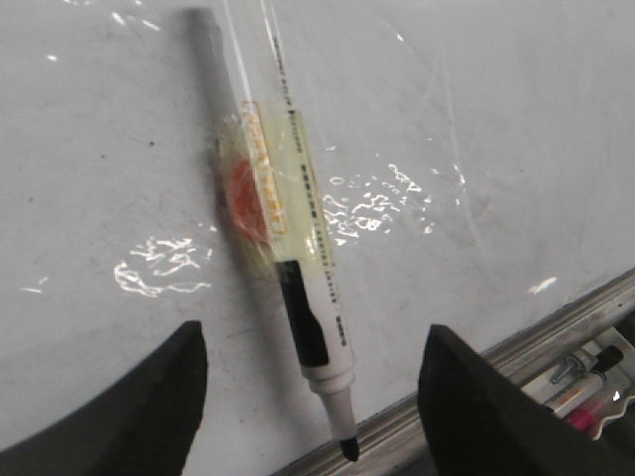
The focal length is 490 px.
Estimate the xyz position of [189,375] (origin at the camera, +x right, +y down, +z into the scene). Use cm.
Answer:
(-2.4, 3.0, 9.3)

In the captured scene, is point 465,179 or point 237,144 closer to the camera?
point 237,144

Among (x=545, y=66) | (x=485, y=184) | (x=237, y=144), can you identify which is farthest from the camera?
(x=545, y=66)

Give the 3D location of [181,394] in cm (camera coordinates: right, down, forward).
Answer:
(-2.5, 3.2, 8.9)

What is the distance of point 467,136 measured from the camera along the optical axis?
7.68 inches

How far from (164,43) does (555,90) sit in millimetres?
184

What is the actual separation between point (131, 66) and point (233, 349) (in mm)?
79

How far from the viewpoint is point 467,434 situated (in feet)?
0.288

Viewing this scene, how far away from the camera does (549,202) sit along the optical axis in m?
0.226

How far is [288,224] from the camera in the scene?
0.401 ft

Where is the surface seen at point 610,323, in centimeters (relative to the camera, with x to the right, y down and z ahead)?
(14.4, 5.2, 24.3)

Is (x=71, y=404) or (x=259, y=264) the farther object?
(x=259, y=264)

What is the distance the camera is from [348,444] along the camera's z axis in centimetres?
14.2

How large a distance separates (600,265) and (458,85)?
0.421ft

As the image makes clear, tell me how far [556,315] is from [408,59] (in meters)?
0.134

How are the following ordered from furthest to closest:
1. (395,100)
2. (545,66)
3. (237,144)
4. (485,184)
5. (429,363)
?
(545,66) → (485,184) → (395,100) → (237,144) → (429,363)

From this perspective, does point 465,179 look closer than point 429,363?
No

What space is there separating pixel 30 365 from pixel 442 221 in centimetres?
13.6

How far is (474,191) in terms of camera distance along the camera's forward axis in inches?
7.68

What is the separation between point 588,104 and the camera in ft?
0.816

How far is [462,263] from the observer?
0.188 meters

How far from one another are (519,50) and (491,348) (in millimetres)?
129

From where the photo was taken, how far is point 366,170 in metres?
0.164
